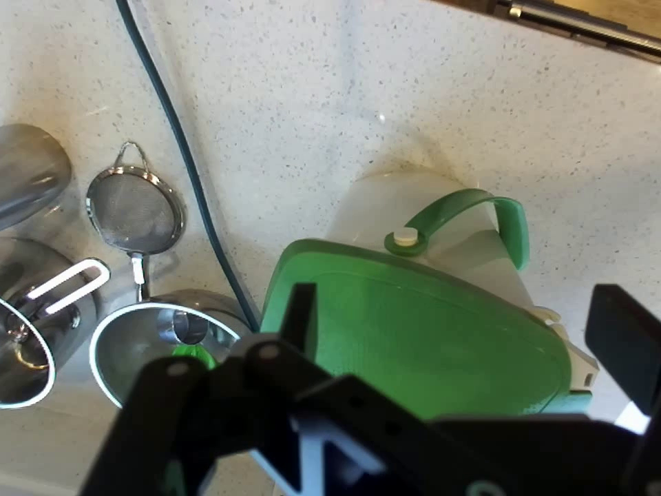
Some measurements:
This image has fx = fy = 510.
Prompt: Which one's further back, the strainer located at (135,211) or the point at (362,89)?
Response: I think the strainer located at (135,211).

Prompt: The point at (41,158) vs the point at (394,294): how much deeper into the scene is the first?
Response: That's about 24.5 centimetres.

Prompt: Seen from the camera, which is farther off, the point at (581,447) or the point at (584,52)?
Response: I think the point at (584,52).

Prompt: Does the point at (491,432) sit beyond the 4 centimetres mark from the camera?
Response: yes

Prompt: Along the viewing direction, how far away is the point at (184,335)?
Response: Its depth is about 58.4 centimetres.

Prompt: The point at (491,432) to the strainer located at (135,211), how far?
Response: About 50.4 centimetres.

